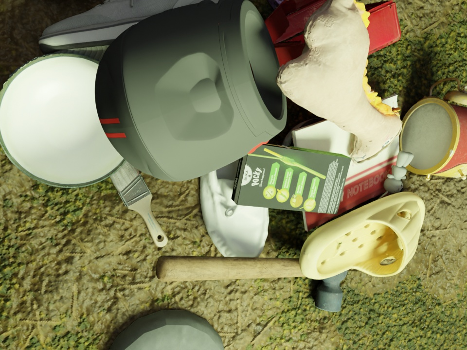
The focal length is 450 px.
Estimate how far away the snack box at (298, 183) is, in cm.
58.6
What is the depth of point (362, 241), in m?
0.603
